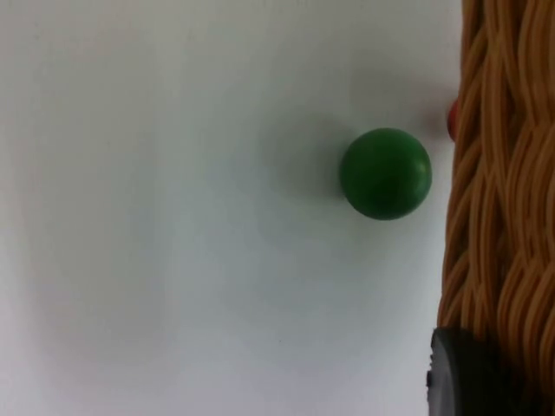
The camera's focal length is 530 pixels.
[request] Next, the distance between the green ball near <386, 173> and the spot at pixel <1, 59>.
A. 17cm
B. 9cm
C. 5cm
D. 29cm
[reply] A
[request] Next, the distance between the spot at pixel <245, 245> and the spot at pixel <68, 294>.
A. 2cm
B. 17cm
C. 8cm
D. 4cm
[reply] C
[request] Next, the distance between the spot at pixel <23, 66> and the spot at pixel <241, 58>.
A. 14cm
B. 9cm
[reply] B
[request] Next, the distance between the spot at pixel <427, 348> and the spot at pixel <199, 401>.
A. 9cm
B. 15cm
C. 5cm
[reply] B
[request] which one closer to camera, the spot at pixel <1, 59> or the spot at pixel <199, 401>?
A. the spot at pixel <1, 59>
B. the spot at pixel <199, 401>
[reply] A
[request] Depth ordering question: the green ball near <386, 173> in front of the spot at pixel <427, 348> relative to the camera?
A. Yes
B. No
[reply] A
